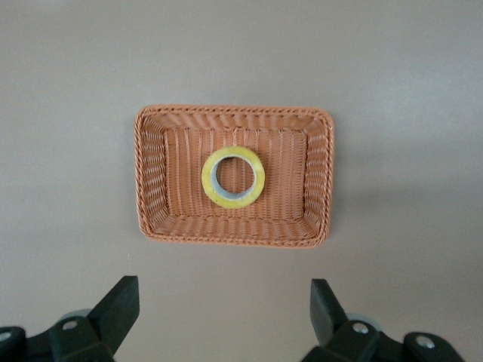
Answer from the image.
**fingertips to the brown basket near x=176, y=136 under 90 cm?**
yes

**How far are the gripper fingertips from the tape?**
It's 36.8 cm.

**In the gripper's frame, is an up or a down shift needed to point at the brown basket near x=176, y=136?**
The gripper should go up.

